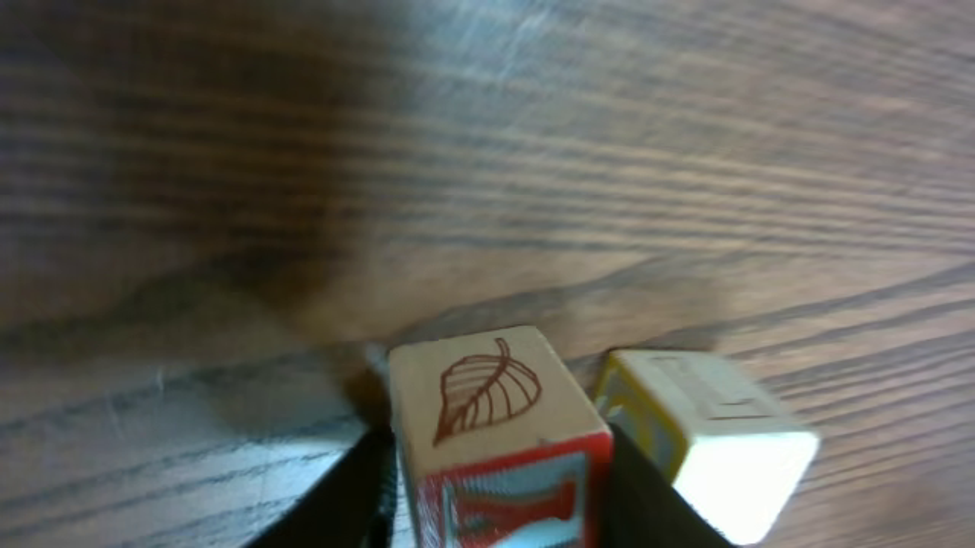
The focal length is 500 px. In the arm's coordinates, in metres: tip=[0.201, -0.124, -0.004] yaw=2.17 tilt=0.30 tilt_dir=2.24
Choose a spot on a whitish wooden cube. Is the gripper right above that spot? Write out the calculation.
Whitish wooden cube: at (728, 446)
Going straight down, the gripper lands at: (470, 417)
Gap right in the picture ≈ 0.039 m
Gap up in the picture ≈ 0.009 m, ignoring height (the point only appears below the landing spot because of the viewpoint)
Picture right, in the arm's axes = (cos(yaw), sin(yaw)) = (cos(2.17), sin(2.17)) = (-0.564, 0.826)
Picture up, in the arm's axes = (-sin(yaw), cos(yaw)) = (-0.826, -0.564)
Move = gap right × picture right + gap up × picture up = 0.039 × (-0.564, 0.826) + 0.009 × (-0.826, -0.564) = (-0.029, 0.027) m
Goal = tip + move = (0.201, -0.124) + (-0.029, 0.027) = (0.172, -0.097) m
Distance to move = √((-0.029)² + 0.027²) = 0.040 m
Lined up (within 0.02 m)? 0.040 ≥ 0.02, so no
